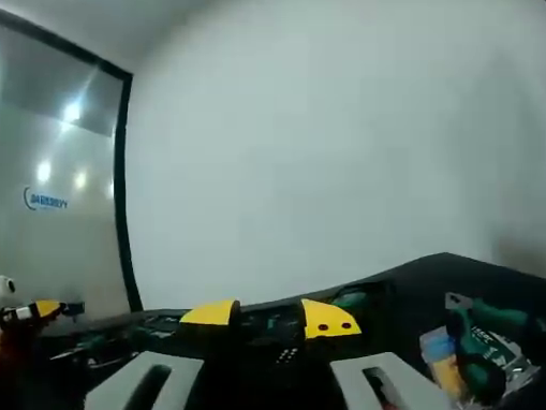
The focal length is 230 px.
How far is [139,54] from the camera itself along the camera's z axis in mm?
1127

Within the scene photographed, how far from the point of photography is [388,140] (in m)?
0.568

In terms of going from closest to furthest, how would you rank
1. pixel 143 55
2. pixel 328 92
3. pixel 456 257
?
pixel 456 257 → pixel 328 92 → pixel 143 55

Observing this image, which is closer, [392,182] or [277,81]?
[392,182]

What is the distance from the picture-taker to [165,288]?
0.856m

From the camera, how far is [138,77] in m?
1.169

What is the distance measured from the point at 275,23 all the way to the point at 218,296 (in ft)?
3.781

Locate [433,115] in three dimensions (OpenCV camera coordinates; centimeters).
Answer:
(47.9, -26.0, 50.9)

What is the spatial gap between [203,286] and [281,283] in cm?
31.1

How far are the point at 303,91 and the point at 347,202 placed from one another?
1.297 feet

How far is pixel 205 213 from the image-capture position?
0.795m

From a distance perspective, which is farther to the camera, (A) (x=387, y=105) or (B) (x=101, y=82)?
(B) (x=101, y=82)

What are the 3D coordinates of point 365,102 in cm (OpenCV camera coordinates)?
(28.3, -31.1, 60.2)

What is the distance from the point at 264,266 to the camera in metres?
0.686

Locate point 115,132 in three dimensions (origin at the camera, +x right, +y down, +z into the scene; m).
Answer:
(-0.957, -0.429, 1.081)

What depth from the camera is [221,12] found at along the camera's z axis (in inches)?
36.57

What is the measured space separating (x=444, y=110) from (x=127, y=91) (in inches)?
69.27

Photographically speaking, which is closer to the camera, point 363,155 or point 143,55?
point 363,155

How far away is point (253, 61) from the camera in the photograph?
0.787m

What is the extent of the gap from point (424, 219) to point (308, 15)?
905mm

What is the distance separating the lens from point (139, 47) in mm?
1076

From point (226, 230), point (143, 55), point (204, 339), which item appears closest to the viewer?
point (204, 339)

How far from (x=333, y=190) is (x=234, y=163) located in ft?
1.147
